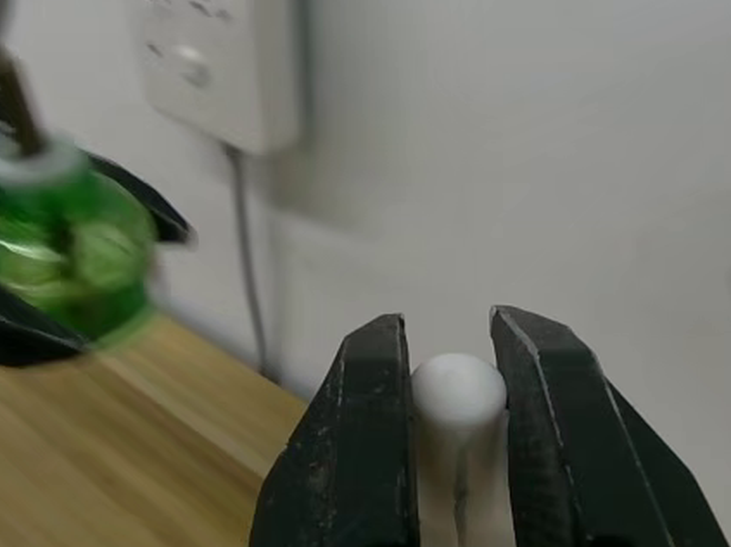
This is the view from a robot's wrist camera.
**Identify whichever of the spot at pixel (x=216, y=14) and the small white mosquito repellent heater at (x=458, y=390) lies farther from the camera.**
The spot at pixel (x=216, y=14)

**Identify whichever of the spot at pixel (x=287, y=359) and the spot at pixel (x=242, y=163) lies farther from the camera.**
The spot at pixel (x=287, y=359)

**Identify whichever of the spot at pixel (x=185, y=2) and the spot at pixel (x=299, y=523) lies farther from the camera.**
The spot at pixel (x=185, y=2)

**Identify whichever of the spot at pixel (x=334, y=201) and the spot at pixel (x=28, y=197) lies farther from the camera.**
The spot at pixel (x=334, y=201)

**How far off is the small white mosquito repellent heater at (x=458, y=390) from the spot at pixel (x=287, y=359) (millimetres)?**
358 millimetres

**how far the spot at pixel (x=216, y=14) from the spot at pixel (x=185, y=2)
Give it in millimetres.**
18 millimetres

